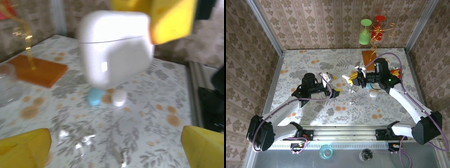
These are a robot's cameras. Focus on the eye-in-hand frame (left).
The camera is separated from the teal pebble-shaped case near column 94, row 97 by 40 centimetres.
Ranking pixel column 10, row 24 and the closed case near column 112, row 49 by depth, the farther comes out as pixel column 10, row 24.
A string stretched from the teal pebble-shaped case near column 94, row 97 to pixel column 10, row 24 would measure 47 centimetres.
Pixel column 15, row 117 and pixel column 136, row 100 differ in depth, and the closer of them is pixel column 15, row 117.
The estimated depth of pixel column 114, row 131 from the camera is 35 centimetres.
The vector from pixel column 207, row 137 to the closed case near column 112, row 49 has a length of 7 centimetres.
